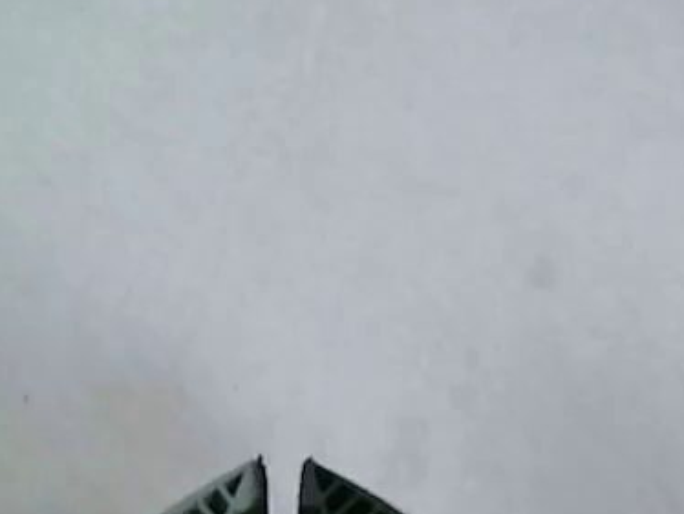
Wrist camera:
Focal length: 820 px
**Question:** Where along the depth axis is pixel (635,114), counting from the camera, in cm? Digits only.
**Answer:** 23.2

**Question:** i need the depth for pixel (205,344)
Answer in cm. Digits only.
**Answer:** 18.3

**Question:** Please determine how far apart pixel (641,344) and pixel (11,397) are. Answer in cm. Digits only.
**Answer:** 14.5

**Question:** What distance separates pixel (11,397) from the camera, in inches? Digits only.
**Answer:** 6.7

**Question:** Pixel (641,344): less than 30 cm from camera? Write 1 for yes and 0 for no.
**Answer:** 1

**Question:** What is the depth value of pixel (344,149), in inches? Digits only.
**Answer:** 8.2

